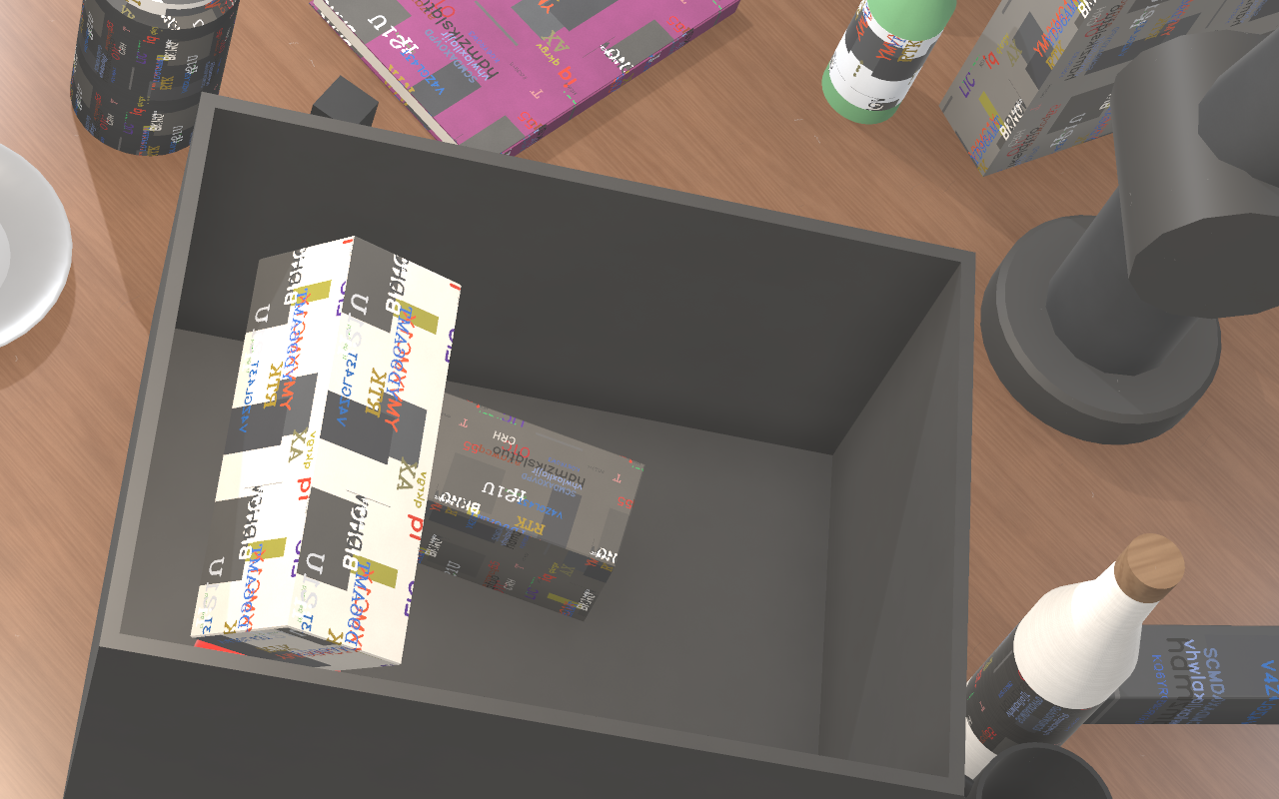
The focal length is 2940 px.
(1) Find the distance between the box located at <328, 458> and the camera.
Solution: Approx. 4.6 feet.
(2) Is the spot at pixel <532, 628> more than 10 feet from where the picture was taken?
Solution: No.
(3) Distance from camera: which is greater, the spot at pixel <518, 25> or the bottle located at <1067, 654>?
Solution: The spot at pixel <518, 25>.
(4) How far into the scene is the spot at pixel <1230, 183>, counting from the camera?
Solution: Approx. 5.1 feet.
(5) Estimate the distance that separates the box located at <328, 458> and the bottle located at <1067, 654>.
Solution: Approx. 1.3 feet.
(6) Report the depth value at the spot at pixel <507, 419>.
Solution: Approx. 5.1 feet.
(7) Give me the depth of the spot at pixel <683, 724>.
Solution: Approx. 5.2 feet.
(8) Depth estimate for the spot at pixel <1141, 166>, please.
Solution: Approx. 5.2 feet.
